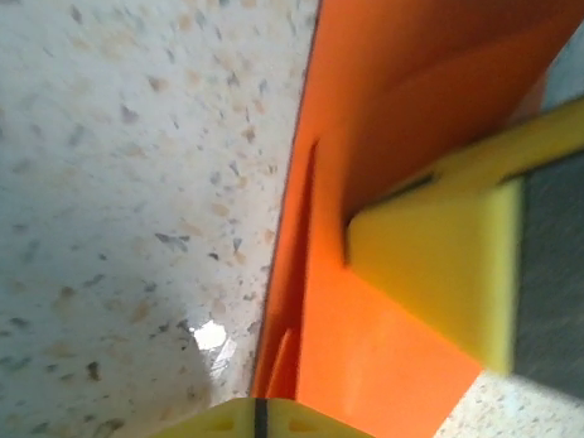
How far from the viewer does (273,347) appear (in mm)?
105

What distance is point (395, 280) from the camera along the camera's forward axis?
10.3 centimetres

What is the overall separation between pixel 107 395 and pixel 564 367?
0.079 meters

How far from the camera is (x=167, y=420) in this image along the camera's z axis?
9.1cm

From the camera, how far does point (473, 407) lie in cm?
16.8

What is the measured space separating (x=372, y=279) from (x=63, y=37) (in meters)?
0.075

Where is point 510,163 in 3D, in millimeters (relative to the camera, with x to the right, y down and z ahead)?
(39, -10, 93)

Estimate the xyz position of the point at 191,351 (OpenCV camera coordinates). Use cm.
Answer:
(-1.9, 2.6, 9.2)

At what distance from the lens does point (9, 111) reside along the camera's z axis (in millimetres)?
67

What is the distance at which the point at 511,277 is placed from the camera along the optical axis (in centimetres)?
8.5

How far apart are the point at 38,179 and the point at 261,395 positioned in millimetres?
64

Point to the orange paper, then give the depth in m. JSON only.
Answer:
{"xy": [381, 109], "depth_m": 0.116}

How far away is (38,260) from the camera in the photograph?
7.2 cm

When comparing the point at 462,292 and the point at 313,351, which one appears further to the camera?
the point at 313,351

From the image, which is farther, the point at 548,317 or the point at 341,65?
the point at 341,65

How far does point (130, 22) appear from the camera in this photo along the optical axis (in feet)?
0.251

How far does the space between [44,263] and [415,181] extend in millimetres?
81
